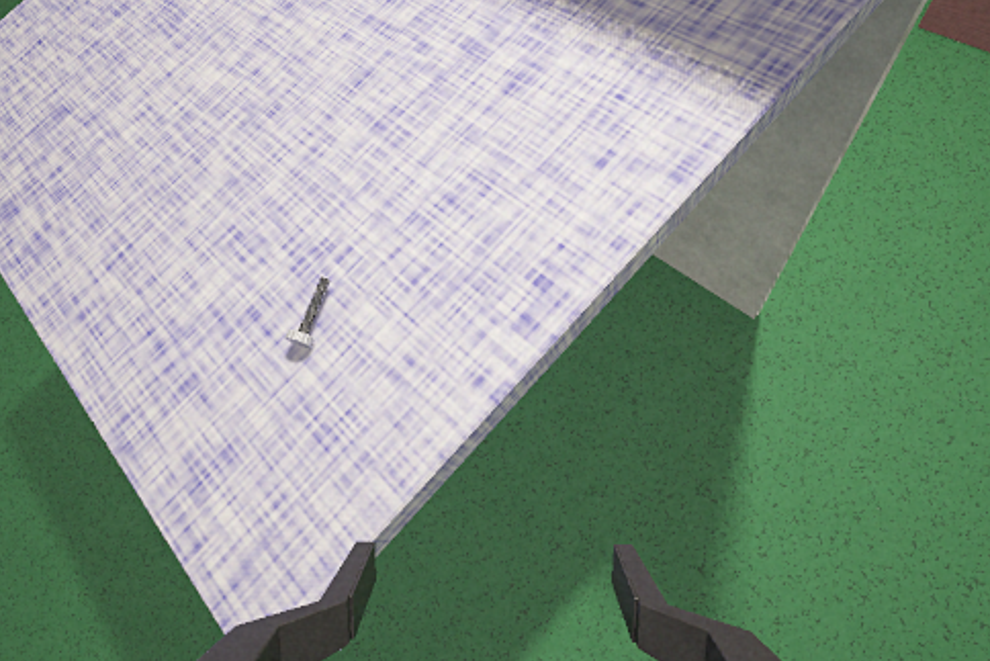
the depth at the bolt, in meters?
0.388

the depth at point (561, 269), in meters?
0.367

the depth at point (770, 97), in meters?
0.376

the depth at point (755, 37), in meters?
0.396

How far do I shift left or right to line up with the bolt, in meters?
left: 0.135

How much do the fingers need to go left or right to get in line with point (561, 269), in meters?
right: 0.045

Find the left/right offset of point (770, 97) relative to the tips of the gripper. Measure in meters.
right: 0.192

